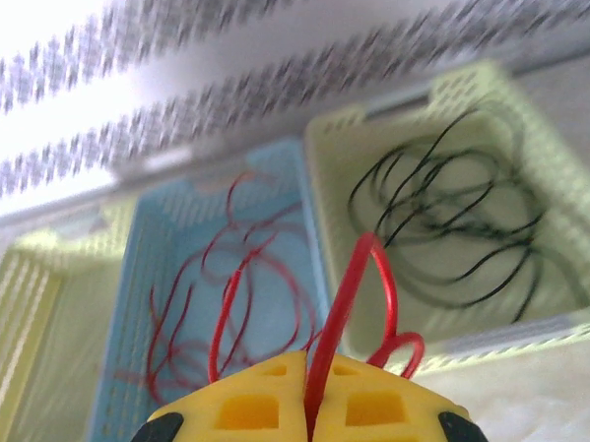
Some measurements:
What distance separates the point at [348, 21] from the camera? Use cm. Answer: around 47.4 centimetres
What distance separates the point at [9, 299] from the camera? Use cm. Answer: around 49.0 centimetres
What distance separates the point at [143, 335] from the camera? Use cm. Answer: around 39.5 centimetres
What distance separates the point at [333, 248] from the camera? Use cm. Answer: around 34.0 centimetres
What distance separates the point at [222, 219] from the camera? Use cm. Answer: around 50.6 centimetres
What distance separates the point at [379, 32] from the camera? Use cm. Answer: around 48.4 centimetres
